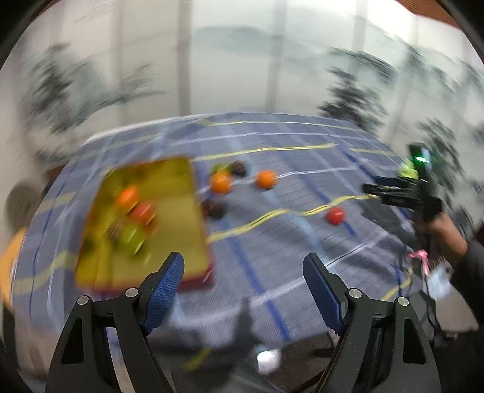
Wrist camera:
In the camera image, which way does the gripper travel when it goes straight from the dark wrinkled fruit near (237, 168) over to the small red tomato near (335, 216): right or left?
right
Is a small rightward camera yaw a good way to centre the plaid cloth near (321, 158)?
yes
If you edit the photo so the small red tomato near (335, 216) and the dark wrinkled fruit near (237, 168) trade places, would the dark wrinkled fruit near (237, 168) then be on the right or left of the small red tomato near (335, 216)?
right
